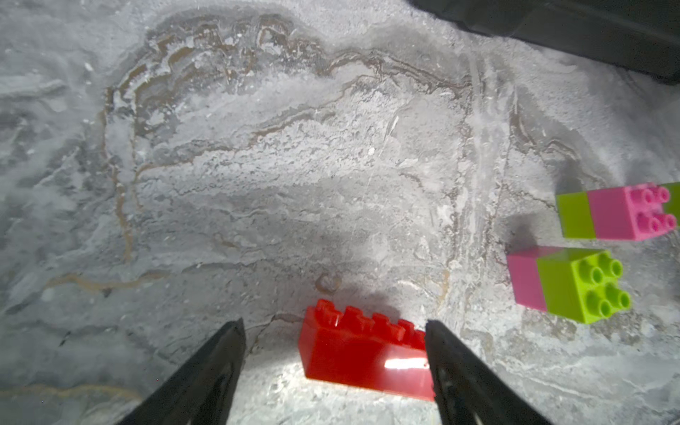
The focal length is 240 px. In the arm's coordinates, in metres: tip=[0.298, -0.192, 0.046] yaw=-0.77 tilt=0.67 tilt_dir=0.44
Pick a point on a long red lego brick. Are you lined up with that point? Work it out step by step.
Long red lego brick: at (363, 352)
Going straight down, the gripper lands at: (332, 331)
Gap right in the image ≈ 0.013 m
Gap up in the image ≈ -0.009 m
Image right, in the arm's axes = (cos(yaw), sin(yaw)) = (cos(-0.77), sin(-0.77)) = (0.718, -0.696)
Image up, in the arm's axes = (-sin(yaw), cos(yaw)) = (0.696, 0.718)
Move = gap right × image right + gap up × image up = 0.013 × (0.718, -0.696) + (-0.009) × (0.696, 0.718) = (0.003, -0.016) m
Goal = tip + move = (0.298, -0.192) + (0.003, -0.016) = (0.301, -0.208) m
Distance to move = √(0.003² + (-0.016)²) = 0.016 m
Lined up (within 0.02 m)? 0.016 < 0.02, so yes
